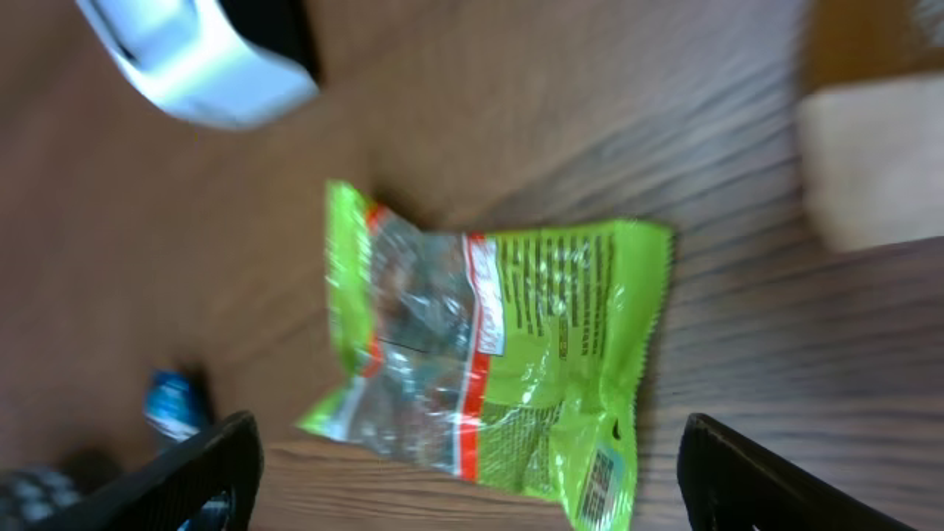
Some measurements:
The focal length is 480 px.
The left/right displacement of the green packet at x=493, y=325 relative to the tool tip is 0.4 inches to the right.
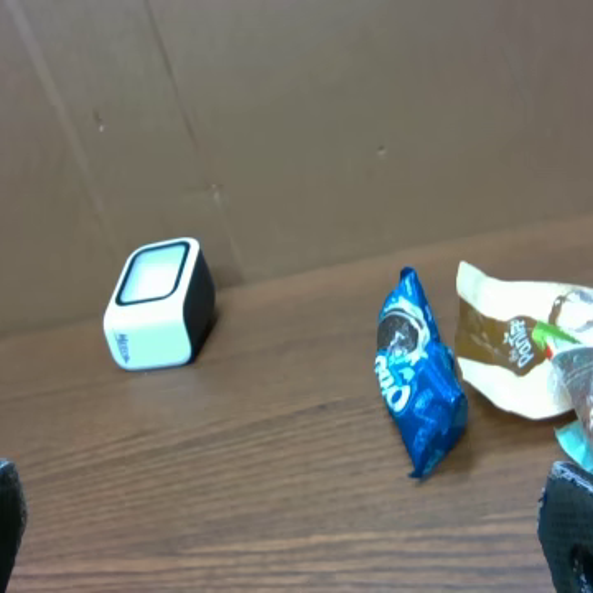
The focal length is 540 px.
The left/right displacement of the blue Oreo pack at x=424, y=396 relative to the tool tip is 3.4 inches to the right.
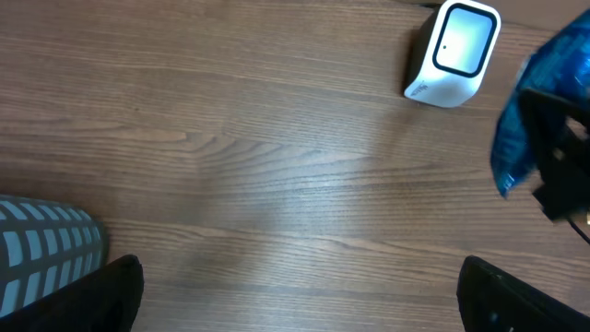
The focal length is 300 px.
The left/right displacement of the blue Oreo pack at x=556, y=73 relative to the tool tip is 8.2 inches to the right.
